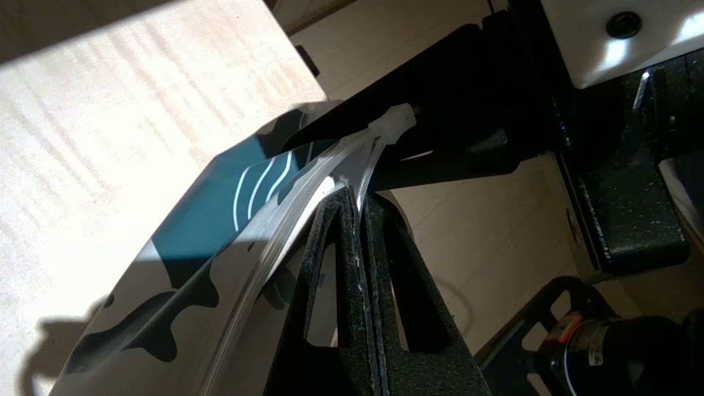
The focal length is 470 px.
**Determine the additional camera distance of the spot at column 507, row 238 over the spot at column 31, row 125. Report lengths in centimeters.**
116.5cm

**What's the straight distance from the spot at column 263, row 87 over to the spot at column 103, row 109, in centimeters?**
8.8cm

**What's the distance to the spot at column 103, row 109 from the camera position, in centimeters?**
23.3cm

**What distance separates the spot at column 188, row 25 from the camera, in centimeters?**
26.6cm

